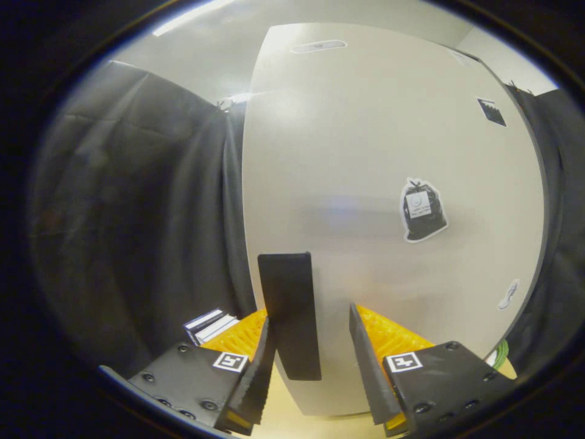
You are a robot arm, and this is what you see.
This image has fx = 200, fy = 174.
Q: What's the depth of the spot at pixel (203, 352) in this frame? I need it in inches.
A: About 2.7 inches
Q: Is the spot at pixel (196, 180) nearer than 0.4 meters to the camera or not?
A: No
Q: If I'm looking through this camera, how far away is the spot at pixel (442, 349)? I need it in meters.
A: About 0.052 meters
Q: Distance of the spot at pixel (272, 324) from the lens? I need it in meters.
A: About 0.117 meters
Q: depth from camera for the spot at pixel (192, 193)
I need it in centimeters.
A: About 74.6 centimeters
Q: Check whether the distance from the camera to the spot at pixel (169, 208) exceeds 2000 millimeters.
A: No
